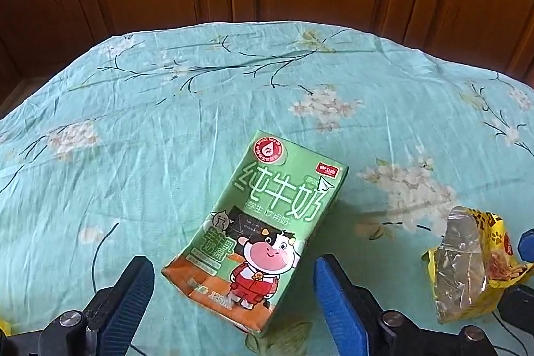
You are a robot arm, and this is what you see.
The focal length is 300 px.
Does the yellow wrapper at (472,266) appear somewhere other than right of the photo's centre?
no
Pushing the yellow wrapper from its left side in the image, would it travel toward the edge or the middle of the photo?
the edge
